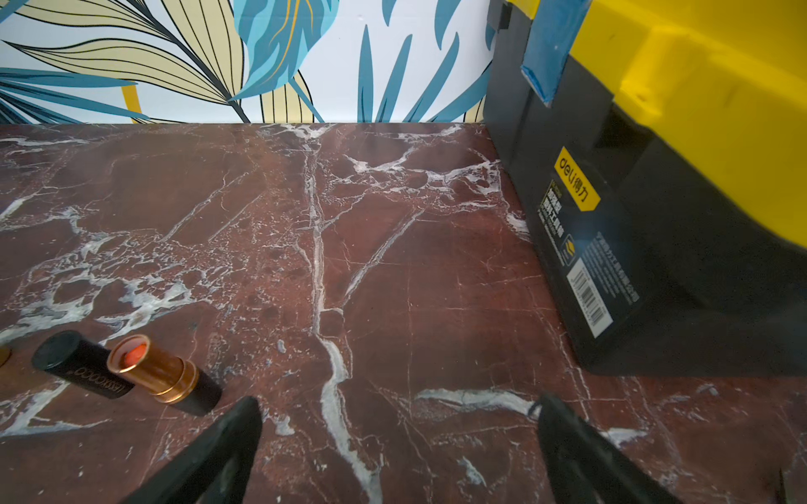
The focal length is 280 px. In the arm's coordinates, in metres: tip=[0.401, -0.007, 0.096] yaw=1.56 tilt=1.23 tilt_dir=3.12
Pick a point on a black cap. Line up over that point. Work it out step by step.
Black cap: pixel (71, 358)
Spot straight below the gripper: (395, 460)
Gap right in the picture ≈ -0.166 m
Gap up in the picture ≈ 0.032 m
Picture right, in the arm's axes = (cos(yaw), sin(yaw)) = (cos(1.56), sin(1.56)) = (0.011, 1.000)
Picture up, in the arm's axes = (-sin(yaw), cos(yaw)) = (-1.000, 0.011)
Move = gap right × picture right + gap up × picture up = -0.166 × (0.011, 1.000) + 0.032 × (-1.000, 0.011) = (-0.034, -0.166) m
New position = tip + move = (0.401, -0.007) + (-0.034, -0.166) = (0.367, -0.173) m
Length of the move = √((-0.034)² + (-0.166)²) = 0.169 m
Lined up to begin with (within 0.02 m)? 0.169 ≥ 0.02, so no
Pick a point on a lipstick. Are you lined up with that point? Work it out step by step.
Lipstick: pixel (178, 384)
Spot straight below the gripper: (395, 460)
Gap right in the picture ≈ -0.110 m
Gap up in the picture ≈ 0.023 m
Picture right, in the arm's axes = (cos(yaw), sin(yaw)) = (cos(1.56), sin(1.56)) = (0.011, 1.000)
Picture up, in the arm's axes = (-sin(yaw), cos(yaw)) = (-1.000, 0.011)
Move = gap right × picture right + gap up × picture up = -0.110 × (0.011, 1.000) + 0.023 × (-1.000, 0.011) = (-0.024, -0.110) m
New position = tip + move = (0.401, -0.007) + (-0.024, -0.110) = (0.377, -0.117) m
Length of the move = √((-0.024)² + (-0.110)²) = 0.113 m
Lined up (within 0.02 m)? 0.113 ≥ 0.02, so no
